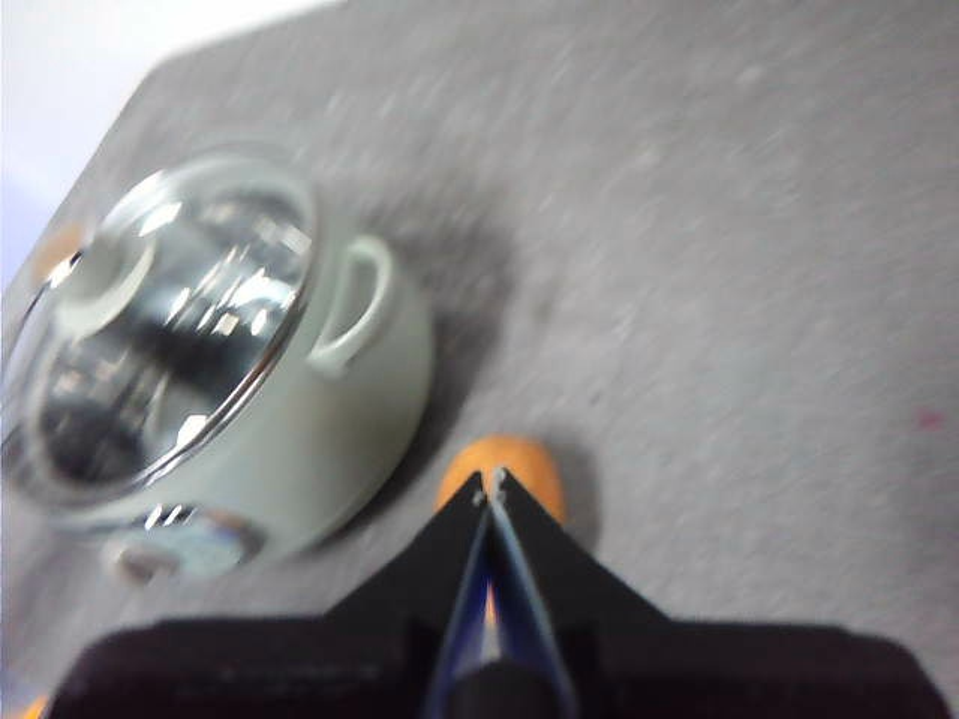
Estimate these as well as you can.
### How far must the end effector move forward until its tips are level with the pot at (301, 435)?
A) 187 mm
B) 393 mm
A

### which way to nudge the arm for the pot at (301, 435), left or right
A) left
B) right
A

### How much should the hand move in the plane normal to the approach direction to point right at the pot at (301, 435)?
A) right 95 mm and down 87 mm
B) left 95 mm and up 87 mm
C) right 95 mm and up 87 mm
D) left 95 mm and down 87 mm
D

